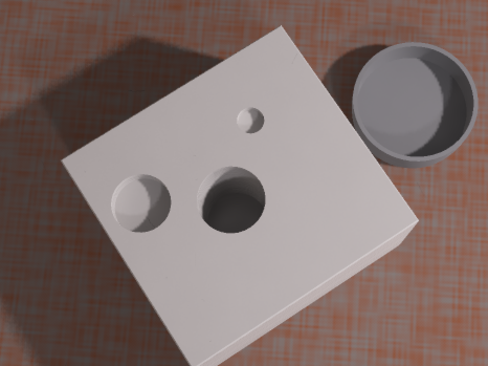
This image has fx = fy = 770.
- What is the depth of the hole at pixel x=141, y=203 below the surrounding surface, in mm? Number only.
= 6
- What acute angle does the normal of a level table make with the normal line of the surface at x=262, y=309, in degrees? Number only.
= 0
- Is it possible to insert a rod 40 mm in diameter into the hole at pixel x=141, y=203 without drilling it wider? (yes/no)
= no
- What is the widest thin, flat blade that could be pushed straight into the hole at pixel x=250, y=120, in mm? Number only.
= 10
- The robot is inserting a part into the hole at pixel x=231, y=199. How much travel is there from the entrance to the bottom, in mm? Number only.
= 40
